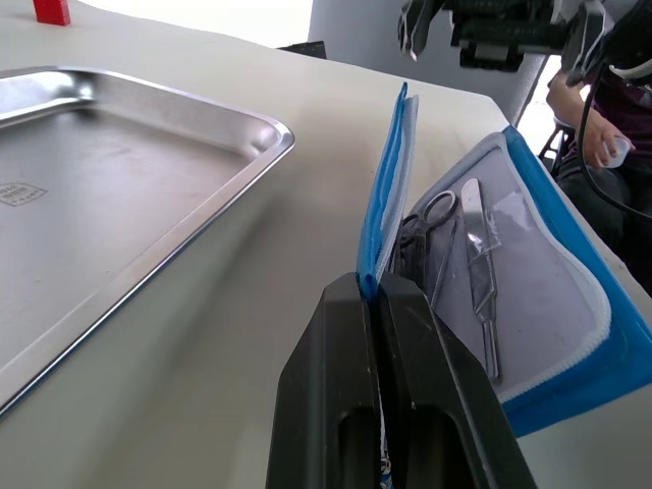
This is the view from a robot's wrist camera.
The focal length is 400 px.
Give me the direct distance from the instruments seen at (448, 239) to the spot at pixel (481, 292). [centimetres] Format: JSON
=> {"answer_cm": 4.3}
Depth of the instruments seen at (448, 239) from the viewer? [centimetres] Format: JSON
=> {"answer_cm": 17.1}
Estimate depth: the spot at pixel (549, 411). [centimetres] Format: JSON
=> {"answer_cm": 9.8}
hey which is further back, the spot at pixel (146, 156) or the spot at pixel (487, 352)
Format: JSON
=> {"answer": "spot at pixel (146, 156)"}
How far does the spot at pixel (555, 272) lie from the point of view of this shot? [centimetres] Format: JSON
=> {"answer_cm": 11.1}
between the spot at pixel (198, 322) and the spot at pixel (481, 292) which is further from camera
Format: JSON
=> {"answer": "spot at pixel (198, 322)"}
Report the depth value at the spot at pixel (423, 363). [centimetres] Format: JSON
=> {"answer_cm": 6.2}
